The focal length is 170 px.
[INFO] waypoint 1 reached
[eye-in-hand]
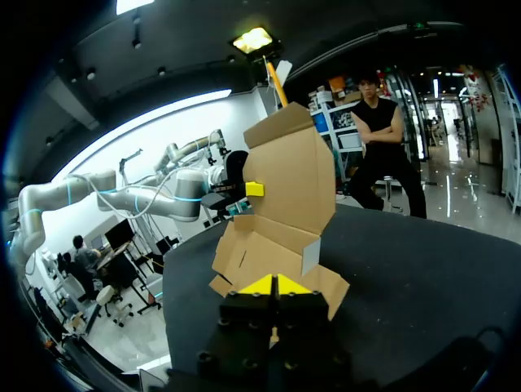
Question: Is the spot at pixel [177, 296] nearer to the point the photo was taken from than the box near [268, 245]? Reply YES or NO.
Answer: NO

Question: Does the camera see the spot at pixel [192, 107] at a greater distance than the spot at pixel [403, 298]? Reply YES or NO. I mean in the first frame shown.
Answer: YES

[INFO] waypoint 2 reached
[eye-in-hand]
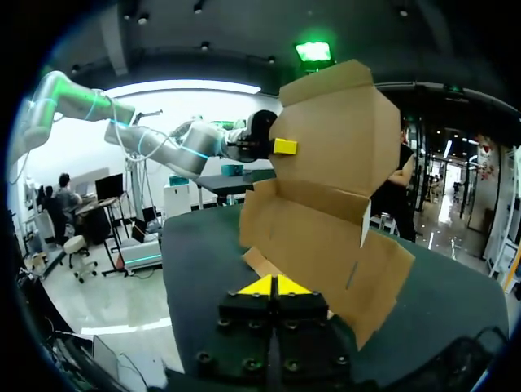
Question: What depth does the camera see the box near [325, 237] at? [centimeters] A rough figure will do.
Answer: 25

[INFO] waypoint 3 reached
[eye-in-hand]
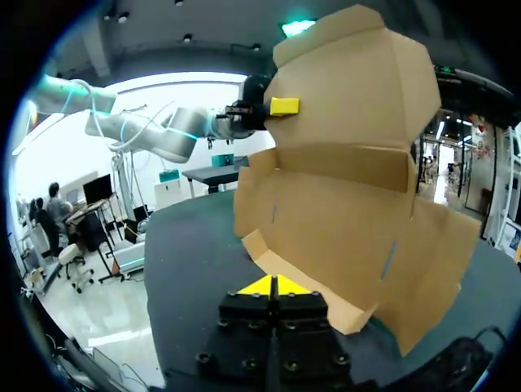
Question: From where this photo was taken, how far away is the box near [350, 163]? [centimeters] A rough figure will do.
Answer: 15

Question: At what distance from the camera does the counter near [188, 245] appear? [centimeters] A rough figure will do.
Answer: 34

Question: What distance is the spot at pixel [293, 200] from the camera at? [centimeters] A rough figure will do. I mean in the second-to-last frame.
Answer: 31

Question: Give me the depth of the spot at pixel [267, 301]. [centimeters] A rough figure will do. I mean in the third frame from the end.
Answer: 8

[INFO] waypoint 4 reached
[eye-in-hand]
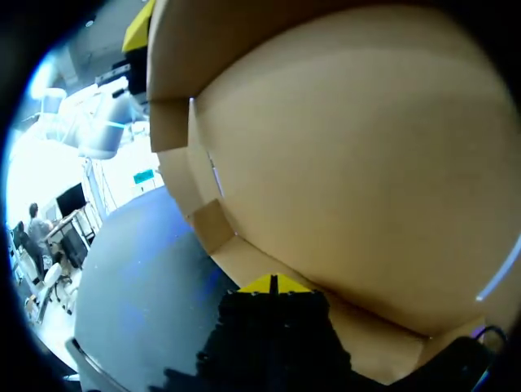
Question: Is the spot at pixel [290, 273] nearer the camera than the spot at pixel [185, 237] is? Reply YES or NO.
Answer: YES

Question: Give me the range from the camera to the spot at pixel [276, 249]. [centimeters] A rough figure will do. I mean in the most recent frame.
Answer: 13

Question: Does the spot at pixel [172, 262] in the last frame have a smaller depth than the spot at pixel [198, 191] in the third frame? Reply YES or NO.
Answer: YES

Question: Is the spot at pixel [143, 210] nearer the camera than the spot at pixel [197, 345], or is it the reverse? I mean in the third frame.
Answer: spot at pixel [197, 345]

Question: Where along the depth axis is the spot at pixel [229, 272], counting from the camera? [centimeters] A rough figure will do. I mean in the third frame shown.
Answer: 26

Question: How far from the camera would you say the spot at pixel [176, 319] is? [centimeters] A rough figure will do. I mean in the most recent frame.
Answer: 9

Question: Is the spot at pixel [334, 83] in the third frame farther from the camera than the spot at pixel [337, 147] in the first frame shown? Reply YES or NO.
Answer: NO

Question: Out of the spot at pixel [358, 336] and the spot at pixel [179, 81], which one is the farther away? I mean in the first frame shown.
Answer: spot at pixel [179, 81]

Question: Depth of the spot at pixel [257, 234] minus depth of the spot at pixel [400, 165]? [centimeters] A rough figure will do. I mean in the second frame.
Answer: -74

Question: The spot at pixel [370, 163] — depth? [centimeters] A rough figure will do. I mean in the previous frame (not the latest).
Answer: 13

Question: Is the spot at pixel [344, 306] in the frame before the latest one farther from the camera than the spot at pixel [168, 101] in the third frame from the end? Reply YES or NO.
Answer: NO

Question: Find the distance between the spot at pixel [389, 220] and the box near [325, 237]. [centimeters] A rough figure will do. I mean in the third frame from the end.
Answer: 258

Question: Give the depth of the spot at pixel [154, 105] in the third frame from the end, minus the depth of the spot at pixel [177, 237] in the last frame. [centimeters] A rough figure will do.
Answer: 189

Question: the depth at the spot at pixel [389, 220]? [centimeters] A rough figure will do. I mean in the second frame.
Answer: 217

